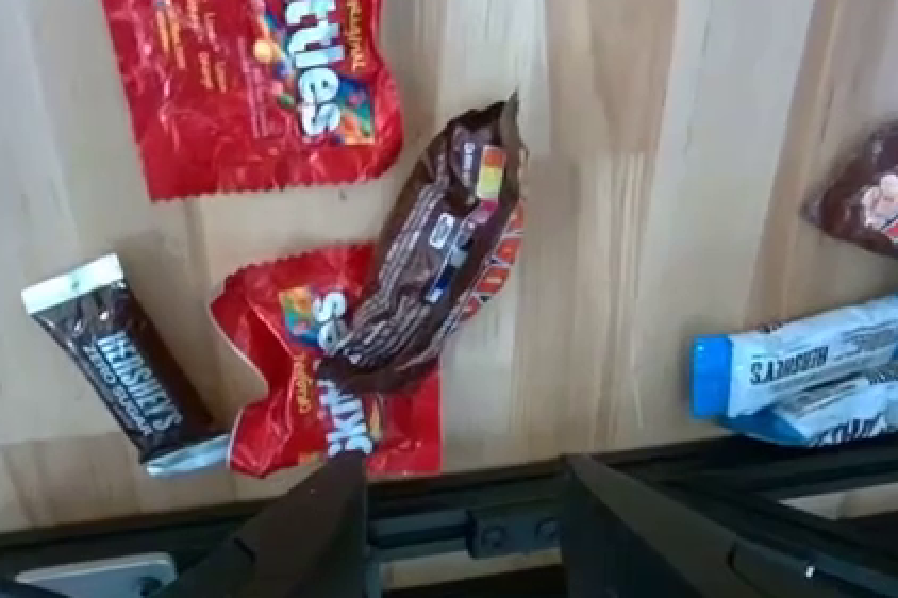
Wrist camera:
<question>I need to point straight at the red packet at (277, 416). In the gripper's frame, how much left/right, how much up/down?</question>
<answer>1.9 in to the left; 1.3 in down.</answer>
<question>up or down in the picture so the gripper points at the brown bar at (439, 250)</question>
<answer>Up.</answer>
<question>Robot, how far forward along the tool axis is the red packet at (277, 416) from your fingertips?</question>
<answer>About 3.8 in.</answer>
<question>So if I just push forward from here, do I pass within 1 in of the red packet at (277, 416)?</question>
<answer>No.</answer>
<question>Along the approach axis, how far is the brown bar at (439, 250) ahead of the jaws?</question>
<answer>About 3.6 in.</answer>
